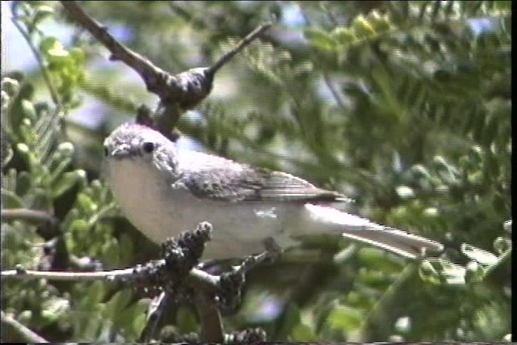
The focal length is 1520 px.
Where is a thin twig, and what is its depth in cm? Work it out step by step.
Location: (240, 46)
Edges: (209, 72), (271, 22)
Span in pixels = sqrt((271 - 209)**2 + (72 - 22)**2) = 80 px
Actual span ~ 2.4 cm
Distance from the camera = focal length * actual span / span in pixels = 1520 * 2.4 / 80 = 45.6 cm
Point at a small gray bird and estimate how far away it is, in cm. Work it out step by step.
Location: (230, 199)
Edges: (107, 168), (441, 248)
Span in pixels = sqrt((441 - 107)**2 + (248 - 168)**2) = 343 px
Actual span ~ 9.4 cm
Distance from the camera = focal length * actual span / span in pixels = 1520 * 9.4 / 343 = 41.7 cm
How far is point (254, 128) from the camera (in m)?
0.457
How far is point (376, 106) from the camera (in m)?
0.461
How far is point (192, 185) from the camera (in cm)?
41.5
